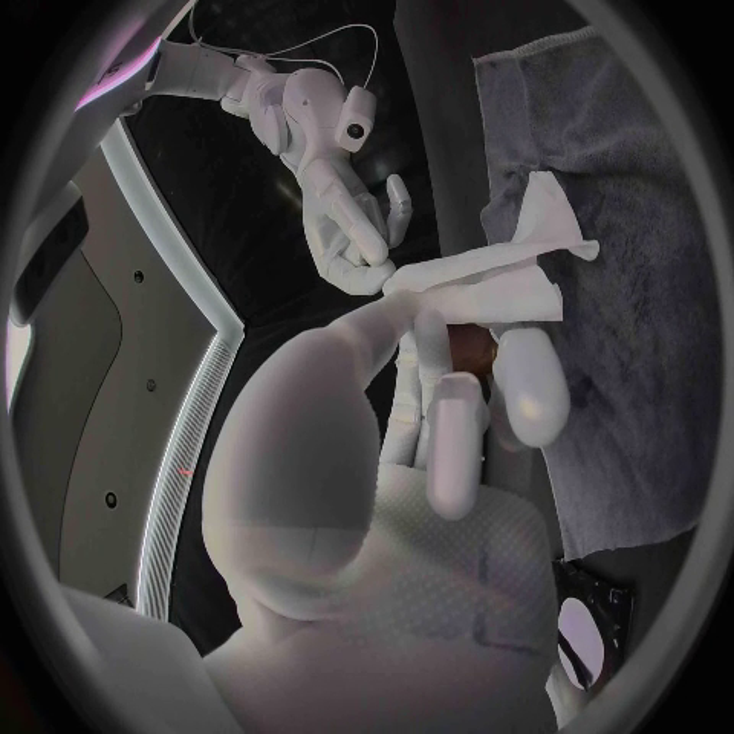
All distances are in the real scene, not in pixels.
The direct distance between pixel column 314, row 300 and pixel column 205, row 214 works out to 35.3 in.
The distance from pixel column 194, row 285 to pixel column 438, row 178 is 64.5 in.
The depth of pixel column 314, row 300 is 50.3 in.
